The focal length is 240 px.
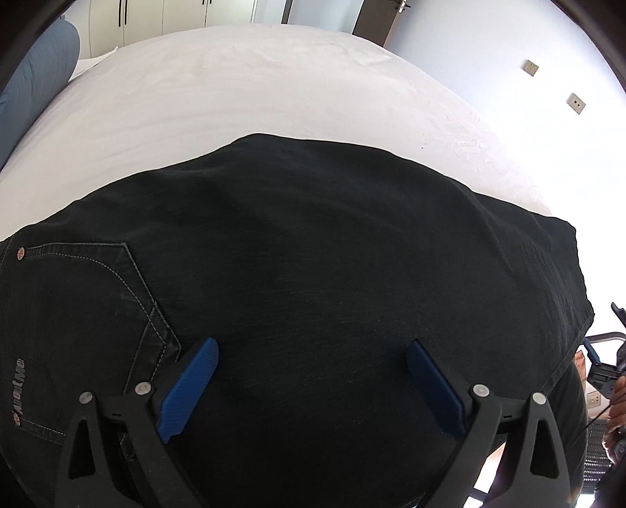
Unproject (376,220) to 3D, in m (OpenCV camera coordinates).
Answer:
(0.040, -0.030, 0.145)

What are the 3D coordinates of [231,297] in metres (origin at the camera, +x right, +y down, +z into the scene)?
(-0.039, 0.014, 0.112)

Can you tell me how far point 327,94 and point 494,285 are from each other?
10.82 inches

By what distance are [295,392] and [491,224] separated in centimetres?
21.2

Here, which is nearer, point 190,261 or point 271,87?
point 190,261

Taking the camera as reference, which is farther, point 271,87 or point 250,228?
point 271,87

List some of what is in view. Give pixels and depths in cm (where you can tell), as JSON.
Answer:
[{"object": "black jeans", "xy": [313, 274], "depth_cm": 12.3}, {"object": "blue-grey pillow", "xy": [40, 79]}, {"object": "white bed sheet", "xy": [235, 89]}, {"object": "stitched back pocket", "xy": [79, 297]}]

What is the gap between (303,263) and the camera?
0.123 m

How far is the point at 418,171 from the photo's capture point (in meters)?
0.169

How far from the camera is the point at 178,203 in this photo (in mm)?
124

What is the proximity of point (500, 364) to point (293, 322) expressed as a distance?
15.0cm

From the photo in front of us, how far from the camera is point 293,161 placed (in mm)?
150

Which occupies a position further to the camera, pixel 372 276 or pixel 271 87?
pixel 271 87

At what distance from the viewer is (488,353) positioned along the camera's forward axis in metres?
0.126

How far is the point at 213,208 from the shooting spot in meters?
0.126

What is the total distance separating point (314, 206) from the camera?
138 millimetres

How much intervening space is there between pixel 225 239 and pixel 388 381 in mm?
112

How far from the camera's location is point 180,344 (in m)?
0.100
